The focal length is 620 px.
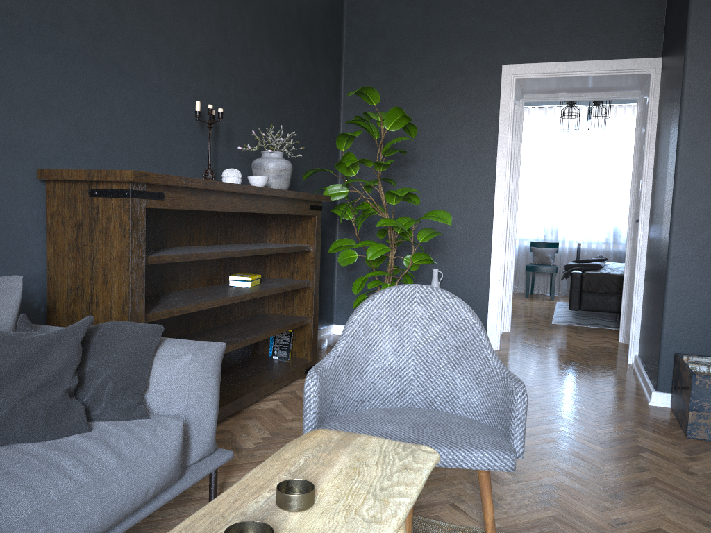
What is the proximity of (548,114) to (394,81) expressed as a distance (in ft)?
15.4

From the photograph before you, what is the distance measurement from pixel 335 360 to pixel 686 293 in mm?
2549

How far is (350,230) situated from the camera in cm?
540

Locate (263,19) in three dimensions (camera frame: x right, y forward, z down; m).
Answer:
(-0.59, 3.98, -1.66)

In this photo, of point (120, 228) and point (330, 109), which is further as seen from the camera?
point (330, 109)

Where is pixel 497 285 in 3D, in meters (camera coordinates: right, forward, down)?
(1.15, 4.97, 0.07)

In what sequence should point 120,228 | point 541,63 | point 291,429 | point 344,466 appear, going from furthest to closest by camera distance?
point 541,63, point 291,429, point 120,228, point 344,466

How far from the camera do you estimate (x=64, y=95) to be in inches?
98.2

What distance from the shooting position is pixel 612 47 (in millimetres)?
4599

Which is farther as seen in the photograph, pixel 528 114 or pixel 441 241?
pixel 528 114

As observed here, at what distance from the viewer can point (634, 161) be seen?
214 inches

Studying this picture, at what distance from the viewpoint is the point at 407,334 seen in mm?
2056

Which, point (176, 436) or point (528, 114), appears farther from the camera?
point (528, 114)

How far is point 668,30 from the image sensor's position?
4.20 meters

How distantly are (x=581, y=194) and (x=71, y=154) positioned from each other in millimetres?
7912

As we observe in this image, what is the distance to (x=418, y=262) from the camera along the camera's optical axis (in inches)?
160

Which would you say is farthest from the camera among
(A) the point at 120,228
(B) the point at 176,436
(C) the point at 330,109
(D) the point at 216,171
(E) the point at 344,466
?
(C) the point at 330,109

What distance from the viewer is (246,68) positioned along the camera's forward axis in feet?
12.5

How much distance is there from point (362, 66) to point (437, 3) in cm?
78

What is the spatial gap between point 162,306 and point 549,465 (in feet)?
5.95

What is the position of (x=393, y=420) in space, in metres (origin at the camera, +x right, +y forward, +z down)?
(0.12, 1.88, 0.44)

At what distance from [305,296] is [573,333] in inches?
123

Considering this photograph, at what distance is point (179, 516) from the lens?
81.9 inches
